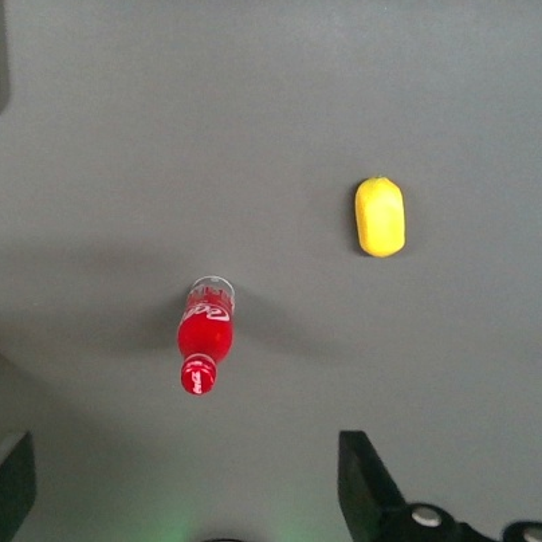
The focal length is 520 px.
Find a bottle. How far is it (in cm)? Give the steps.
Pixel: (204, 333)
Opposite edges: (177, 334), (231, 337)
Size in pixels = √((231 - 177)² + (337 - 334)²) = 54 px
Physical size ≈ 4.9 cm
Distance from the camera = focal length · physical size / size in pixels = 520 · 4.9 / 54 = 47.2 cm
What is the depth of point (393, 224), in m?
0.51
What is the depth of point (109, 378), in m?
0.62
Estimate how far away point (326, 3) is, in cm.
49.2
